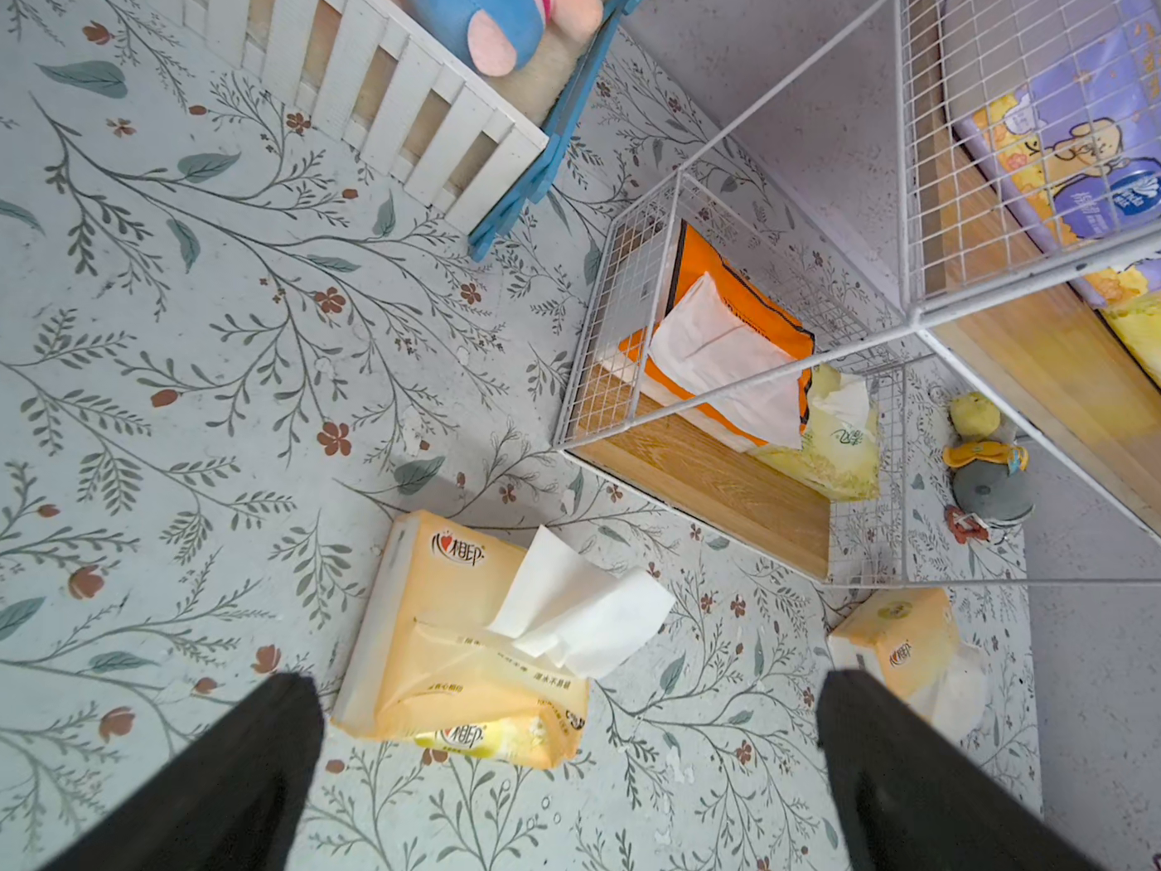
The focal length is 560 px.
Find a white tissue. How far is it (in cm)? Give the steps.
Position in the image: (575, 616)
Endpoints: (515, 577), (644, 643)
Size in the image = √((644 - 515)² + (643 - 577)²) = 145 px
Physical size ≈ 7.2 cm
Distance from the camera = focal length × physical size / size in the image = 560 × 7.2 / 145 = 27.8 cm
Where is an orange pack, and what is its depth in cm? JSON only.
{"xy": [702, 260], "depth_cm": 37.7}
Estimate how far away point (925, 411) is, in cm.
66.7
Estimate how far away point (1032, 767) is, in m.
0.653
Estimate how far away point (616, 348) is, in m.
0.374
